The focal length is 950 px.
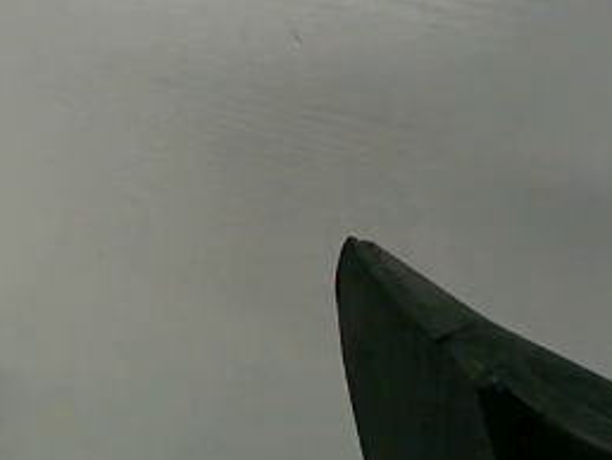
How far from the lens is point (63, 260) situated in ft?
1.28

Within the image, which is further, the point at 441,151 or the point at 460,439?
the point at 441,151

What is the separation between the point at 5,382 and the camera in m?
0.42

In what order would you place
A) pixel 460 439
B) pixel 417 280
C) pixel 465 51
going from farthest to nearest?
pixel 465 51 > pixel 417 280 > pixel 460 439

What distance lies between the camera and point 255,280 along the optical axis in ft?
1.17

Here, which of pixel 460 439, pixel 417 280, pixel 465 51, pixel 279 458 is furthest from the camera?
pixel 279 458

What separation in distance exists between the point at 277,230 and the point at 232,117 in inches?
1.73

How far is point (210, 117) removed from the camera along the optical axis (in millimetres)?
346

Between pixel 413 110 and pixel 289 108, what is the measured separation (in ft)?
0.14

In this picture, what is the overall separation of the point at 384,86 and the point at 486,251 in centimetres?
6.2

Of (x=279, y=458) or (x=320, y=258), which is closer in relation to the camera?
(x=320, y=258)

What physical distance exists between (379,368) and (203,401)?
0.855 ft

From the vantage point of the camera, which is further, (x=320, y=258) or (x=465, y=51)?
(x=320, y=258)

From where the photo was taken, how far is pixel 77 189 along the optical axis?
0.38m

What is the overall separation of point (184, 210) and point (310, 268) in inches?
2.12

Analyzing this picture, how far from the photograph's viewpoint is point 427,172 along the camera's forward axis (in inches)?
12.48

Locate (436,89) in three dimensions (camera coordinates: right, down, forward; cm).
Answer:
(4.1, -4.6, 31.0)

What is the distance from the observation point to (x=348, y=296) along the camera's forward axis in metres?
0.15

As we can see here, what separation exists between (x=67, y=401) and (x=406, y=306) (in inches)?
12.49

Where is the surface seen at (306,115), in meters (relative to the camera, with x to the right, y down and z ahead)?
(0.000, -0.040, 0.330)

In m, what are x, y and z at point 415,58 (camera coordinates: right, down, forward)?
(0.035, -0.056, 0.311)

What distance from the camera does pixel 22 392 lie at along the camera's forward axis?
0.41 metres

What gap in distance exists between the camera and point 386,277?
0.13 m
